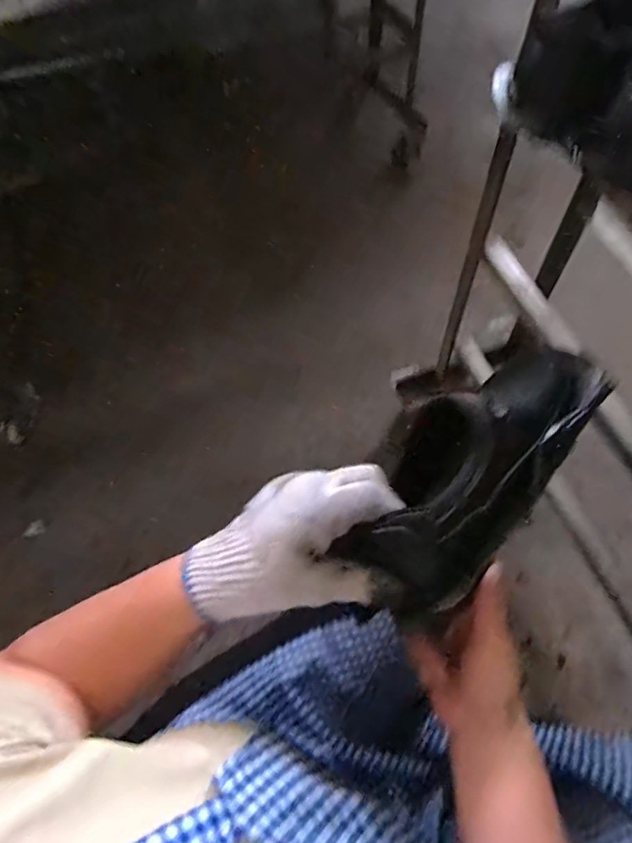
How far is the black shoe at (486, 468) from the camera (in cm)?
39.7
